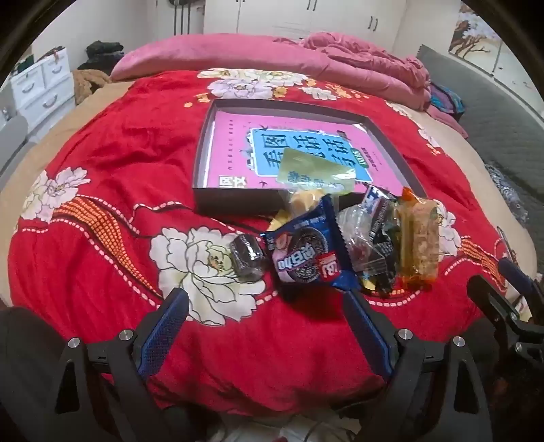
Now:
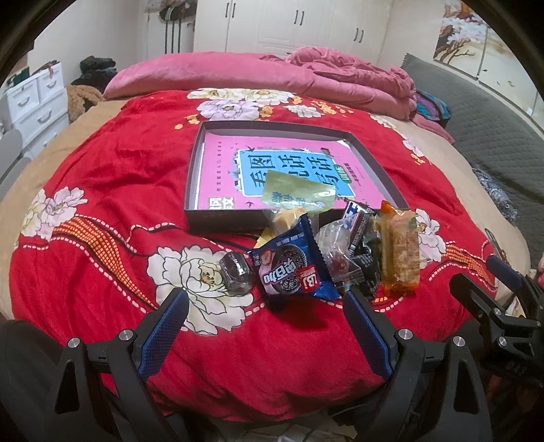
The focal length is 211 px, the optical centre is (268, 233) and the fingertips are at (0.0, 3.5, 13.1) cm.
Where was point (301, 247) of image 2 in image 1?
[321, 231]
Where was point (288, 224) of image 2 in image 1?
[307, 206]
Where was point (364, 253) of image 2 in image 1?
[385, 241]
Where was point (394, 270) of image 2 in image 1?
[413, 261]
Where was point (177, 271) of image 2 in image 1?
[182, 254]
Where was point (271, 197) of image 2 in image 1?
[287, 177]
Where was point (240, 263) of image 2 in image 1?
[253, 247]
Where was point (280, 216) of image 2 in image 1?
[297, 197]
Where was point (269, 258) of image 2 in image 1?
[284, 243]
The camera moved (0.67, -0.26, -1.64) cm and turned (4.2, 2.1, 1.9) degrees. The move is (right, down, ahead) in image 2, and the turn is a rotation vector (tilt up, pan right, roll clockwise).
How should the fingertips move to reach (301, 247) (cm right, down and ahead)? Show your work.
Same point in image 1: (321, 231)
Lens distortion: too large to triangulate
Estimated depth ≈ 15.9 cm
Right of the camera = (x - centre x) * depth / focal length = (301 - 268) * 15.9 / 211 = 2.5 cm
Down from the camera = (y - centre y) * depth / focal length = (247 - 233) * 15.9 / 211 = 1.1 cm
Offset = (right, down, depth) - fingertips = (2.5, 1.1, 15.9) - (0.0, 3.5, 13.1) = (2.5, -2.4, 2.8) cm
Between the fingers? no
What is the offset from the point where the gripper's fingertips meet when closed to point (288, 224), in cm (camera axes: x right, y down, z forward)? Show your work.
Same point in image 1: (307, 206)
Lens distortion: small
Without the rotation = (307, 206) rotated by (-4.2, -2.1, -1.9) degrees = (298, 221)
Parallax in x = 298 - 288 = 10 px
Pixels from centre = 298 - 268 = 30 px
Depth = (focal length * move right - pixels from centre * move ahead) / parallax = (211 * 0.67 - 30 * (-1.64)) / 10 = (141.37 - (-49.2)) / 10 = 190.57 / 10 = 19.1 cm
Right of the camera = (x - centre x) * depth / focal length = (288 - 268) * 19.1 / 211 = 1.8 cm
Down from the camera = (y - centre y) * depth / focal length = (224 - 233) * 19.1 / 211 = -0.8 cm
Offset = (right, down, depth) - fingertips = (1.8, -0.8, 19.1) - (0.0, 3.5, 13.1) = (1.8, -4.3, 6.0) cm
Between the fingers? no
